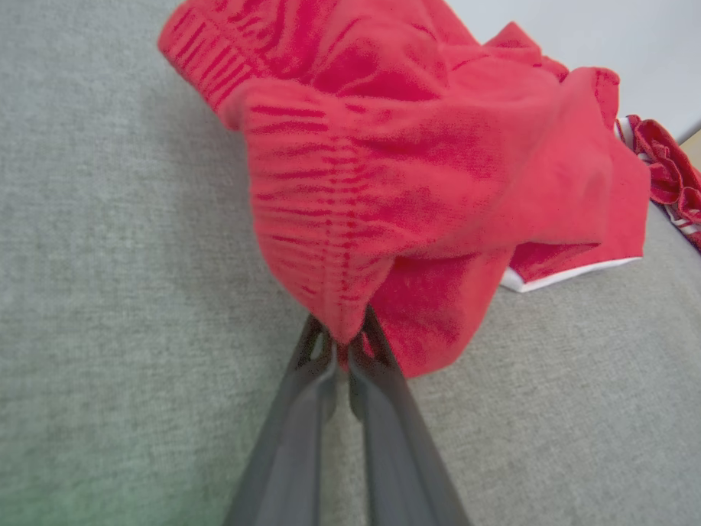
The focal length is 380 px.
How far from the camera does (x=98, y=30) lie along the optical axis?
13.4cm

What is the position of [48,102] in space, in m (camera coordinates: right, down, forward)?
(-0.090, -0.048, 0.103)

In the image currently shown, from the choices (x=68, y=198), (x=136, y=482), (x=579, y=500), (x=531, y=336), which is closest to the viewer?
(x=136, y=482)

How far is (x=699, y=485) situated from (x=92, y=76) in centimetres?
27.5

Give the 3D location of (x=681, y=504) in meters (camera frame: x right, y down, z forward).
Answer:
(0.124, 0.090, 0.142)

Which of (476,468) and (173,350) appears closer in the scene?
(173,350)

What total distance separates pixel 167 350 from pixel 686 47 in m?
1.081

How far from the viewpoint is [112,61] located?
0.125m

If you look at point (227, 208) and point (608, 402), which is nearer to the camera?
point (227, 208)

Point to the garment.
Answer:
[408, 157]

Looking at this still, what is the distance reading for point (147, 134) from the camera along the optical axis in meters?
0.111

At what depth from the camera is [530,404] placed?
12.8cm

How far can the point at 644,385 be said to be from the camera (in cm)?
16.7

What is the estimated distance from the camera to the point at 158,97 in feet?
0.401

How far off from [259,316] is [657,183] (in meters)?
0.409

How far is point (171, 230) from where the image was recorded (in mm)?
96

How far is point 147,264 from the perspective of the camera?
89 millimetres

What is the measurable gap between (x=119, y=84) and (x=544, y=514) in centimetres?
18.7
